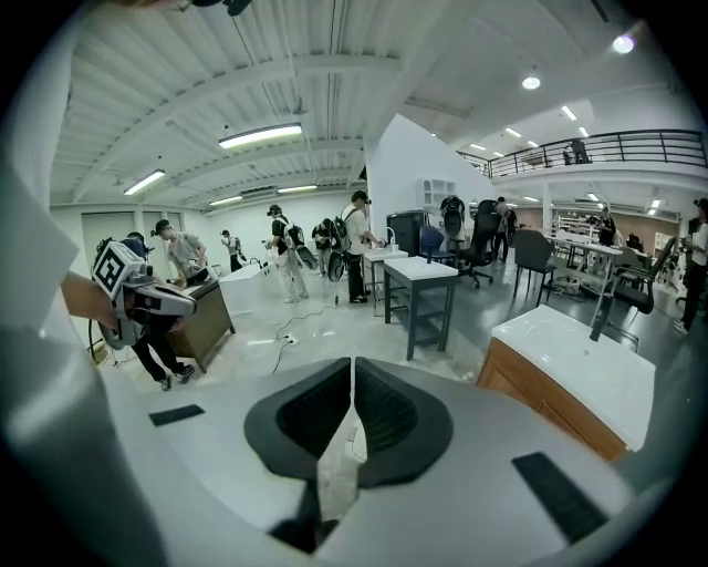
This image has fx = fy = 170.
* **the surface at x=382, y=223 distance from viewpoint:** 277cm.
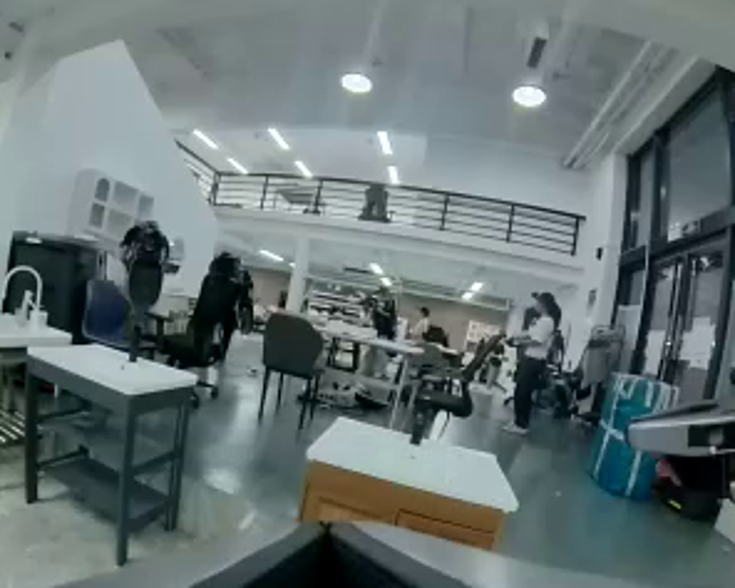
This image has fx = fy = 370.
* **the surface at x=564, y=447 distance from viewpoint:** 360cm.
